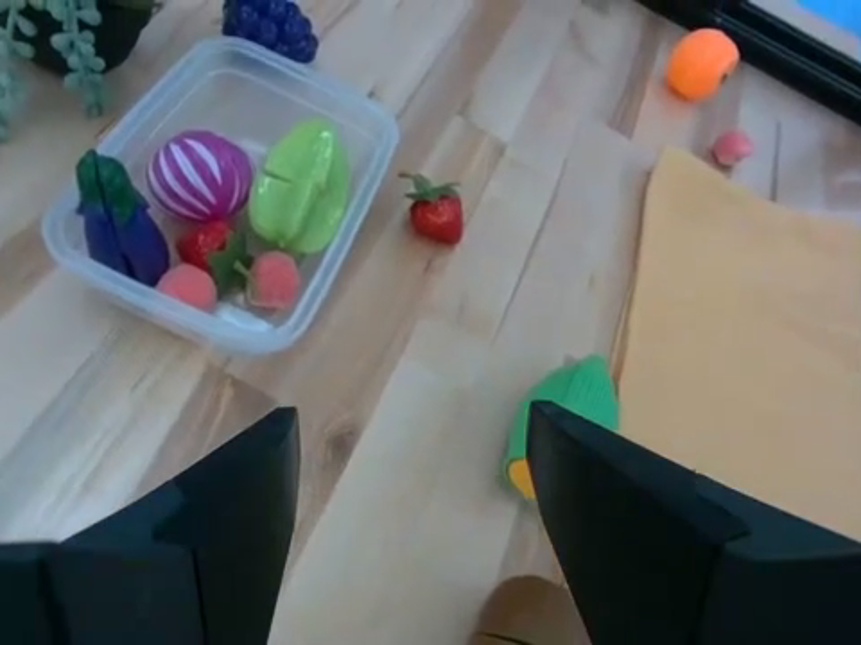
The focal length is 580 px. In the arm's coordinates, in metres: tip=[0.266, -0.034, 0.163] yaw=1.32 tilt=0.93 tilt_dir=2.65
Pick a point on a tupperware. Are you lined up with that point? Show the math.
Tupperware: at (237, 92)
Going straight down, the gripper lands at: (261, 566)
Offset right in the picture ≈ -0.041 m
Offset up in the picture ≈ 0.250 m
Picture right, in the arm's axes = (cos(yaw), sin(yaw)) = (cos(1.32), sin(1.32)) = (0.248, 0.969)
Picture up, in the arm's axes = (-sin(yaw), cos(yaw)) = (-0.969, 0.248)
Move = offset right × picture right + offset up × picture up = -0.041 × (0.248, 0.969) + 0.250 × (-0.969, 0.248) = (-0.252, 0.022) m
Goal = tip + move = (0.266, -0.034) + (-0.252, 0.022) = (0.014, -0.012) m
Distance to move = √((-0.252)² + 0.022²) = 0.253 m
Lined up (within 0.02 m)? 0.253 ≥ 0.02, so no
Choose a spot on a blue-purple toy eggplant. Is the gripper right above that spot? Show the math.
Blue-purple toy eggplant: at (126, 240)
Going straight down, the gripper lands at: (261, 566)
Offset right in the picture ≈ -0.077 m
Offset up in the picture ≈ 0.121 m
Picture right, in the arm's axes = (cos(yaw), sin(yaw)) = (cos(1.32), sin(1.32)) = (0.248, 0.969)
Picture up, in the arm's axes = (-sin(yaw), cos(yaw)) = (-0.969, 0.248)
Move = offset right × picture right + offset up × picture up = -0.077 × (0.248, 0.969) + 0.121 × (-0.969, 0.248) = (-0.136, -0.045) m
Goal = tip + move = (0.266, -0.034) + (-0.136, -0.045) = (0.130, -0.079) m
Distance to move = √((-0.136)² + (-0.045)²) = 0.143 m
Lined up (within 0.02 m)? 0.143 ≥ 0.02, so no
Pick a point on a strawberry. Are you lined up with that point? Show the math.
Strawberry: at (436, 206)
Going straight down, the gripper lands at: (261, 566)
Offset right in the picture ≈ 0.080 m
Offset up in the picture ≈ 0.196 m
Picture right, in the arm's axes = (cos(yaw), sin(yaw)) = (cos(1.32), sin(1.32)) = (0.248, 0.969)
Picture up, in the arm's axes = (-sin(yaw), cos(yaw)) = (-0.969, 0.248)
Move = offset right × picture right + offset up × picture up = 0.080 × (0.248, 0.969) + 0.196 × (-0.969, 0.248) = (-0.170, 0.126) m
Goal = tip + move = (0.266, -0.034) + (-0.170, 0.126) = (0.096, 0.092) m
Distance to move = √((-0.170)² + 0.126²) = 0.212 m
Lined up (within 0.02 m)? 0.212 ≥ 0.02, so no
